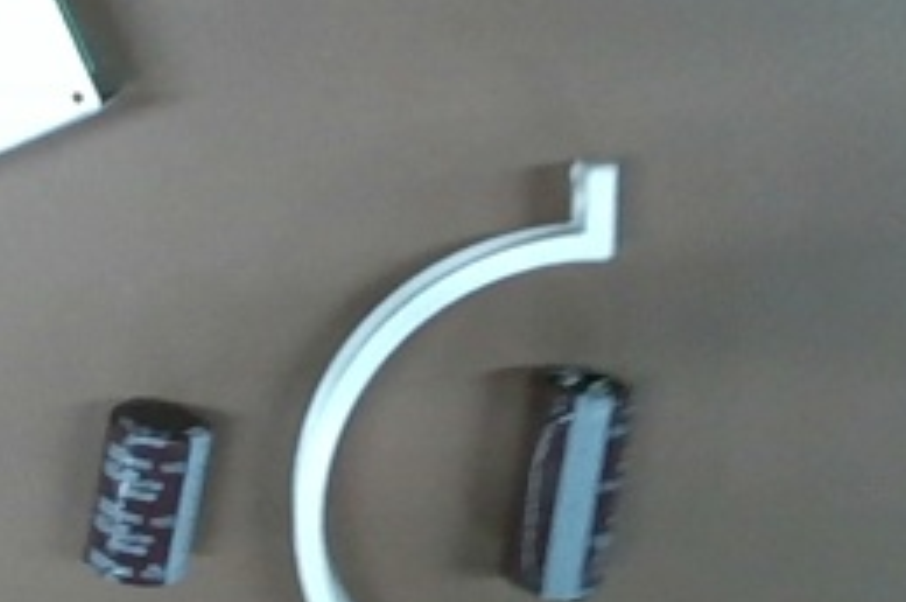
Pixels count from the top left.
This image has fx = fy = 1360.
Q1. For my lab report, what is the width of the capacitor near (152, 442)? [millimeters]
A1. 29

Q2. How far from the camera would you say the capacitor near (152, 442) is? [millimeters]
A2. 376

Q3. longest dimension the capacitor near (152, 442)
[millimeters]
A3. 50

